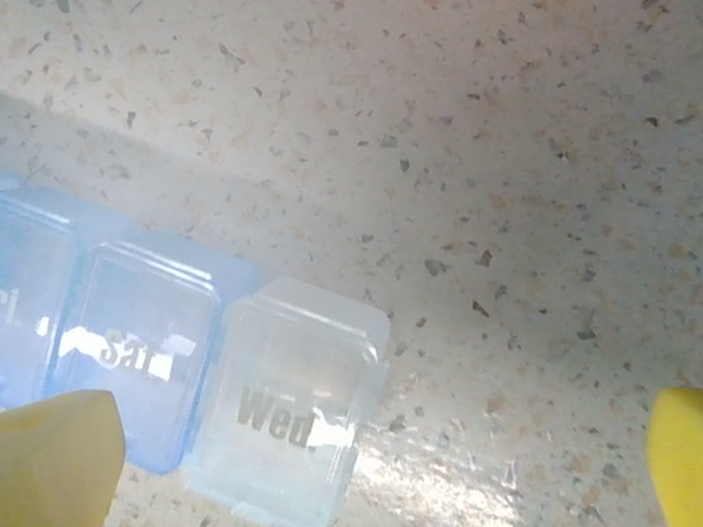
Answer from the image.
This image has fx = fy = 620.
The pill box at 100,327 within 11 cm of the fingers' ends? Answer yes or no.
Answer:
yes
